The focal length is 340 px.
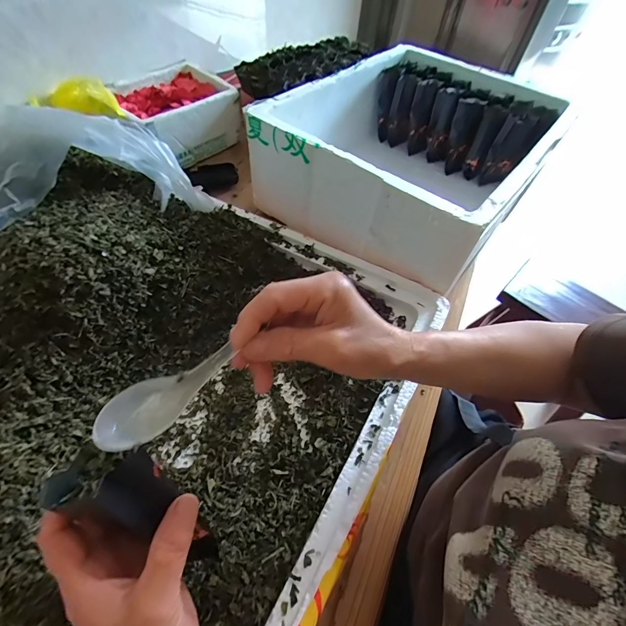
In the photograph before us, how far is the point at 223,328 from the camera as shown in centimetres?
43.7

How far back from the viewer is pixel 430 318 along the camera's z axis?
16.72 inches

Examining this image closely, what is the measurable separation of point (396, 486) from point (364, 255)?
305 mm

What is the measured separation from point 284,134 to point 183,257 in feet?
0.700

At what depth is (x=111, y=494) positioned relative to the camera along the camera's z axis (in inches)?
7.35

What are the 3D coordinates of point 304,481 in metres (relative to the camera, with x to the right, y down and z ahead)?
(-0.008, 0.164, 0.331)

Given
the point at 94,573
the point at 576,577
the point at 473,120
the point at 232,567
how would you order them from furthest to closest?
the point at 473,120 > the point at 232,567 > the point at 94,573 > the point at 576,577

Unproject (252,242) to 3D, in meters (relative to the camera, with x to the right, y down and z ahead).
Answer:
(-0.087, -0.103, 0.492)

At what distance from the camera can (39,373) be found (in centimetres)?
32.1

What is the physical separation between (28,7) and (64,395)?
58.2 centimetres

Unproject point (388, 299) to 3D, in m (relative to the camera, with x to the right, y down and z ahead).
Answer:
(0.102, -0.018, 0.462)

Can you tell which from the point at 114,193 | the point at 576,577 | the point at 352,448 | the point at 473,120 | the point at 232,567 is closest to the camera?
the point at 576,577

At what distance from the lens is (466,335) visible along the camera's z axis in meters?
0.285

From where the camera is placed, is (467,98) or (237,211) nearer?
(237,211)

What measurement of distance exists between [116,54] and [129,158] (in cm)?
37.3

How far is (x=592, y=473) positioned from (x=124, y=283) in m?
0.413

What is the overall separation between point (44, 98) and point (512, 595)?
0.851 m

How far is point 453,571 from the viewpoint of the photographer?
22.4 cm

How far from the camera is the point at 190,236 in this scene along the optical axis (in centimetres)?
43.8

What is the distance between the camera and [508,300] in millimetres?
793

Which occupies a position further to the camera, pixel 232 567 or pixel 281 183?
pixel 281 183

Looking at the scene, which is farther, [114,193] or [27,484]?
[114,193]

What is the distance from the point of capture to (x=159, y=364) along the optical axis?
402mm
